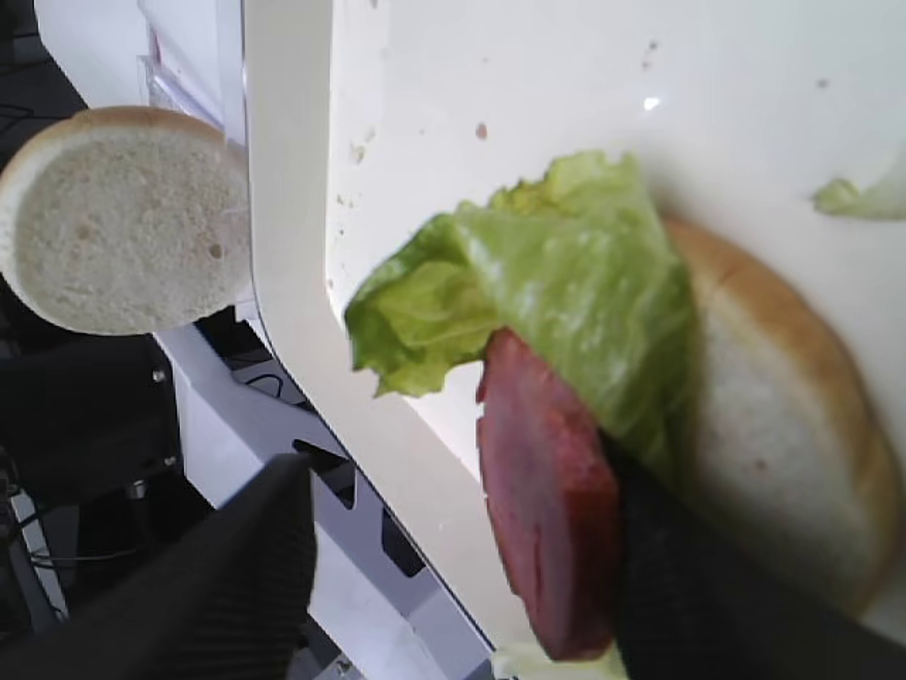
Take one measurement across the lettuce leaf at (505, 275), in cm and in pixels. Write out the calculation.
Physical size ≈ 4.9 cm
Edges: (403, 246), (693, 329)
Apparent size = √((693 - 403)² + (329 - 246)²) = 302 px
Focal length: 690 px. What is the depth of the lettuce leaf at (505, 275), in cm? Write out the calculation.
Depth = focal length × physical size / apparent size = 690 × 4.9 / 302 = 11.2 cm
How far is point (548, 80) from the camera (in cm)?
14.1
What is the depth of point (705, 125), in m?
0.12
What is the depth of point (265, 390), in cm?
41.2
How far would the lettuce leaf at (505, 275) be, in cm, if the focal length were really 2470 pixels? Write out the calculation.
Depth = focal length × physical size / apparent size = 2470 × 4.9 / 302 = 40.1 cm
